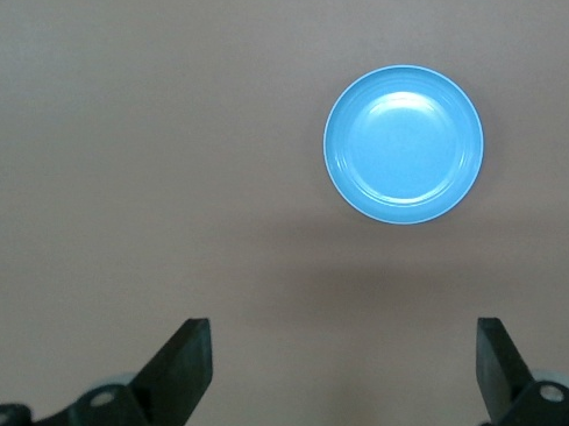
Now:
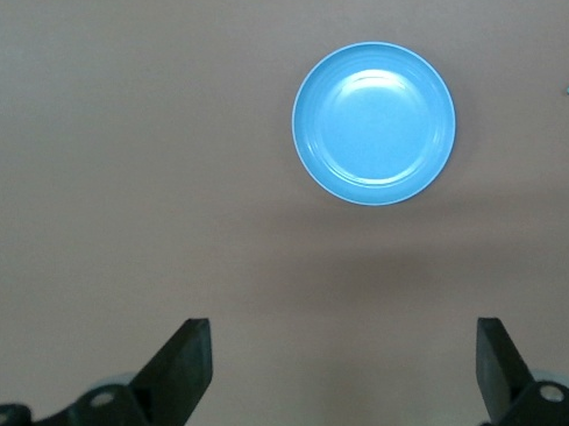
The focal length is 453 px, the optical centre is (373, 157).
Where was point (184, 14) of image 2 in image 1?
[225, 24]
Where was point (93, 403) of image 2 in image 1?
on the gripper
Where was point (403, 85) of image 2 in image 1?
[433, 109]
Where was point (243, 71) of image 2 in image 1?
[279, 84]
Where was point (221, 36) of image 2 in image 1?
[260, 48]
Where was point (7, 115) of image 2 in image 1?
[40, 109]
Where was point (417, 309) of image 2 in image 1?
[430, 329]
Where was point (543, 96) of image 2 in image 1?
[568, 129]
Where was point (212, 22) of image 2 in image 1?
[252, 34]
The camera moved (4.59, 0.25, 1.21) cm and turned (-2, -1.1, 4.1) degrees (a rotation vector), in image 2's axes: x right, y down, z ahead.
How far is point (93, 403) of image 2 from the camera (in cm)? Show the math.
Match in image 1: it moves with the camera, so can't triangulate
Depth ≈ 10.1 cm
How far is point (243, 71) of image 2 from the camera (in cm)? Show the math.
Match in image 1: (279, 84)
Lens distortion: small
Without the rotation = (279, 84) rotated by (2, 1.1, -4.1) degrees = (282, 75)
Parallax in x = 282 − 243 = 39 px
Pixels from centre = 282 − 373 = -91 px
Depth = (focal length × move right − pixels from centre × move ahead) ÷ parallax = (453 × 4.59 − (-91) × 1.21) ÷ 39 = (2079.27 − (-110.11)) ÷ 39 = 2189.38 ÷ 39 = 56.1 cm
